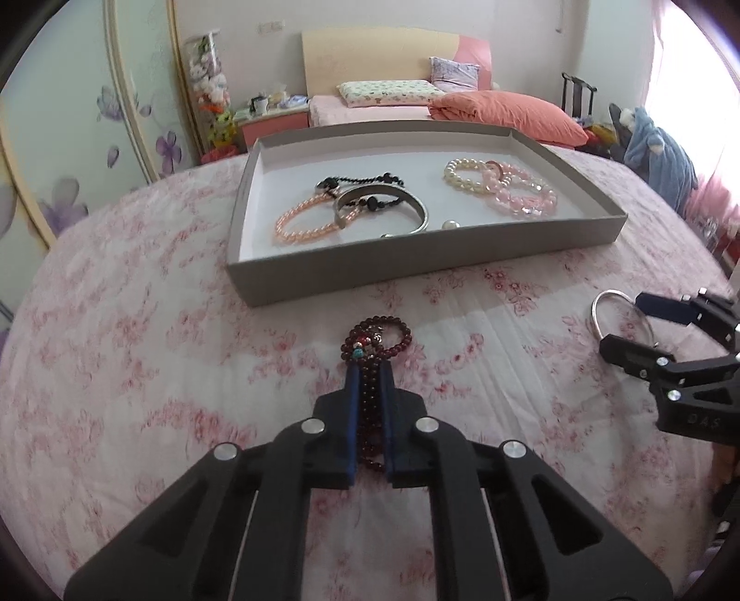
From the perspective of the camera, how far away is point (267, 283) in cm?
14.1

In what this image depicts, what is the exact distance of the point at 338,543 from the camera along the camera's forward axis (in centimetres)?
8.2

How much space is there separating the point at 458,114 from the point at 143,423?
1.415 meters

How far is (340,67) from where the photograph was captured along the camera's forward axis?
146.4 cm

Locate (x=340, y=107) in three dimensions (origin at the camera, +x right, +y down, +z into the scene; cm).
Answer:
(-16.9, -115.6, 139.6)

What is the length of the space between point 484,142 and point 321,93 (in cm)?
186.4

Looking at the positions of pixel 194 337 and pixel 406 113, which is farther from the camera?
pixel 406 113

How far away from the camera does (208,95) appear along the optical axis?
125.9 centimetres

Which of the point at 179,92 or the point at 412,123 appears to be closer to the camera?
the point at 412,123

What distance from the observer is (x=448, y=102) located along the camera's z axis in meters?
1.087

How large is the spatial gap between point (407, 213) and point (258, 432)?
17.5 centimetres

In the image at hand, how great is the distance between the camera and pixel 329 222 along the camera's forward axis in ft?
0.648

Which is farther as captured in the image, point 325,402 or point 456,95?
point 456,95

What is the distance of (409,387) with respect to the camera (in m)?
0.126

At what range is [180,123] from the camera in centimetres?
129.2

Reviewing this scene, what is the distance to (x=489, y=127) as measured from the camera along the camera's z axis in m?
0.290

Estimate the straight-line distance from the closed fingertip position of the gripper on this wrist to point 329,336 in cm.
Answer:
2.9

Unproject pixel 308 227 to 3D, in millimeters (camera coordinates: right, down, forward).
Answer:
(-43, -53, 194)

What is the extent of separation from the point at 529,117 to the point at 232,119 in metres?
1.726

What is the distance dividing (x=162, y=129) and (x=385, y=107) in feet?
4.308

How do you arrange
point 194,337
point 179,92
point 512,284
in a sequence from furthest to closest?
point 179,92, point 512,284, point 194,337

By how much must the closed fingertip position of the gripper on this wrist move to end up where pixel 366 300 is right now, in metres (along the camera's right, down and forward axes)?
(-0.001, -0.035, 0.026)

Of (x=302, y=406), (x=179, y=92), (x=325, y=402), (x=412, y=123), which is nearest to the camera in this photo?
(x=325, y=402)

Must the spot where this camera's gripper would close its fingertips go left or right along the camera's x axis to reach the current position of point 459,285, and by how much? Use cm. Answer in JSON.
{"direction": "right", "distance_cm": 5.4}

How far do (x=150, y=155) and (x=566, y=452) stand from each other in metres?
1.712

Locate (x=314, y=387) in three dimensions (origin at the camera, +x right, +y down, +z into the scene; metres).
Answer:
(-0.025, 0.040, 0.126)

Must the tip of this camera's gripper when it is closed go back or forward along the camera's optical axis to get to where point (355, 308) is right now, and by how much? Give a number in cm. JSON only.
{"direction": "forward", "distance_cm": 2.3}
